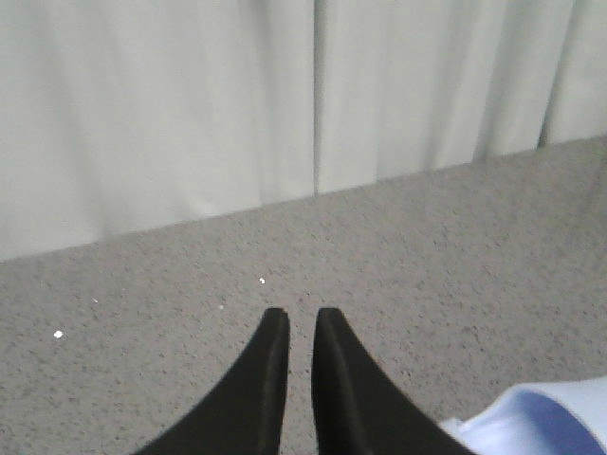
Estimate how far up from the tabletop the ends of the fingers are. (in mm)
238mm
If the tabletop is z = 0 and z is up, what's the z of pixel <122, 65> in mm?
181mm
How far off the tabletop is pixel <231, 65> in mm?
175mm
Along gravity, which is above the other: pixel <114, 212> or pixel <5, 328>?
pixel <114, 212>
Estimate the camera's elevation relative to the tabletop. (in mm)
333mm
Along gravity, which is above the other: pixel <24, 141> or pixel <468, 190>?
pixel <24, 141>
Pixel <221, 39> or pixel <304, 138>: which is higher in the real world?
pixel <221, 39>
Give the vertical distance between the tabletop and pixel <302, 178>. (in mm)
26mm
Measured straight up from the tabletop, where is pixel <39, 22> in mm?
221mm
